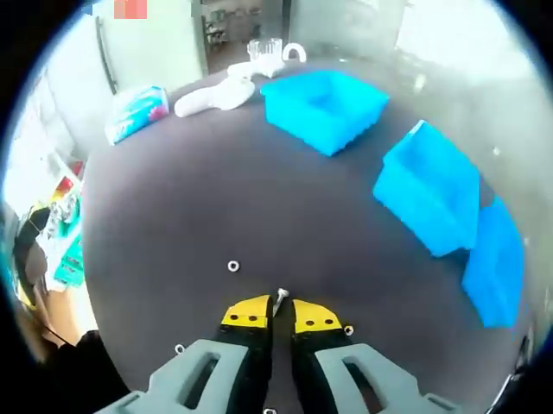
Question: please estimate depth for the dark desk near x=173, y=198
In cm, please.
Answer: 16.6

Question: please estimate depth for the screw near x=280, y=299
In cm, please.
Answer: 12.5

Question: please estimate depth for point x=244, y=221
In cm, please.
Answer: 15.7

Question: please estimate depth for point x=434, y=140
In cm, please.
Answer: 18.8

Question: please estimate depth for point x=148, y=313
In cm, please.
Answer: 10.9

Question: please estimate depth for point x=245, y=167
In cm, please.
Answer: 18.7

